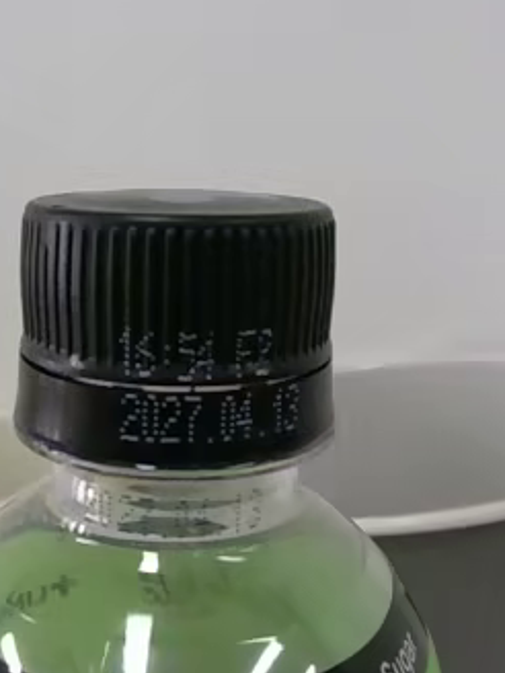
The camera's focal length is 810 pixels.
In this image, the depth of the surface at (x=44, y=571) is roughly 8.6 cm.
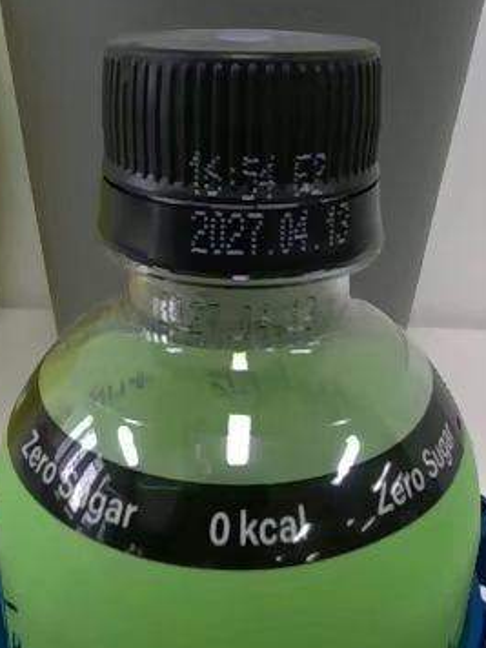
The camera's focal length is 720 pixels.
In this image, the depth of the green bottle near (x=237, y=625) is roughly 8.5 cm.
